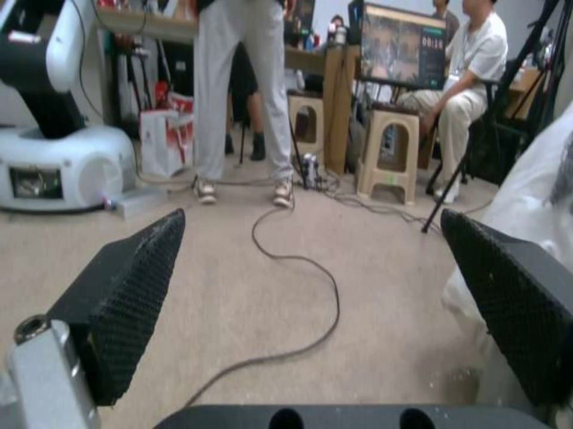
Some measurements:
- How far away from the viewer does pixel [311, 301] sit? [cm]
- Around 90.0 centimeters.
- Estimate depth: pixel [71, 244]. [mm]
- Depth: 1010 millimeters.
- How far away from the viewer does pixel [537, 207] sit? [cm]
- Depth: 48.6 centimeters.
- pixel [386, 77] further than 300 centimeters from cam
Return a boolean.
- false
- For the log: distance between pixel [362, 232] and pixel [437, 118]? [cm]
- I'd say 121.7 centimeters.
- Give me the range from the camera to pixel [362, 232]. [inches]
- Approximately 54.3 inches.
